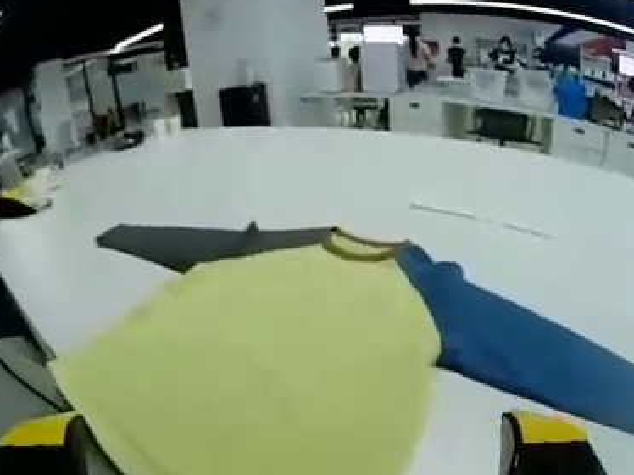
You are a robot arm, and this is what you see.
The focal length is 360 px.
> What's the z-distance of the blue sleeve at 538,355 from the camera (cm)? Round it.
30 centimeters
> Tell me the distance from the camera to pixel 400,430. I need it in cm. Round it.
25 centimeters
> How much distance separates the camera from pixel 502,394 (cm)? Round it.
27 centimeters
> I'm trying to tell which is farther from the camera, pixel 456,129 or pixel 170,419.
pixel 456,129
> farther from camera: pixel 331,277 than pixel 382,44?
nope
> Please verify whether the lens is less than 160 centimeters from pixel 5,126.
nope
